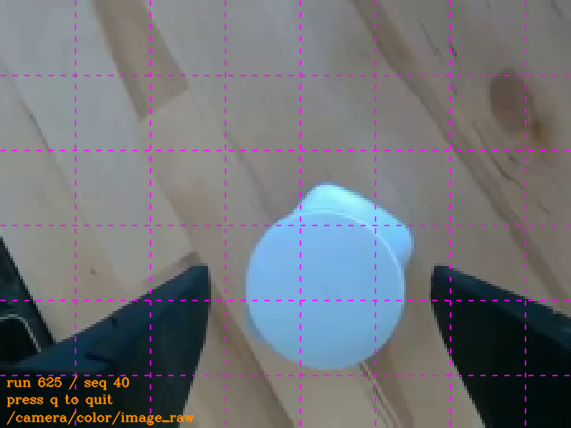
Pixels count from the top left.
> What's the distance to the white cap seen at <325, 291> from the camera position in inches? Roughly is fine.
4 inches
